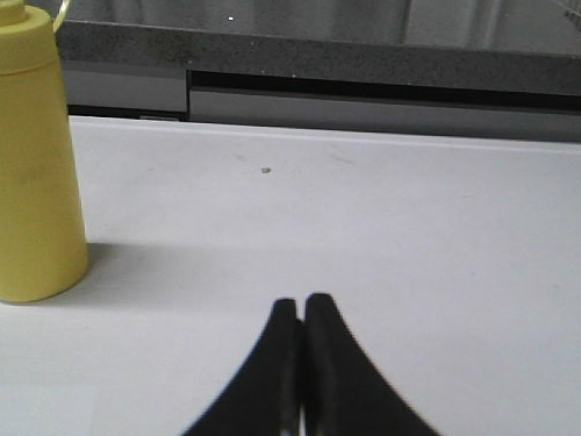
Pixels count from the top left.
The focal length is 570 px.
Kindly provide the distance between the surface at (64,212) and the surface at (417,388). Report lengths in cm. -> 22
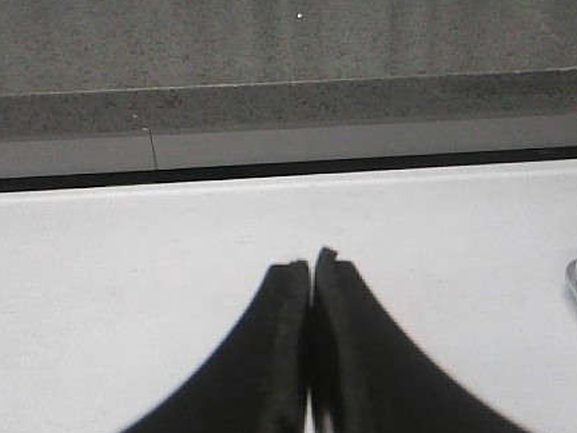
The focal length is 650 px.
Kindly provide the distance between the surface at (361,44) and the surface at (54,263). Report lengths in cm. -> 33
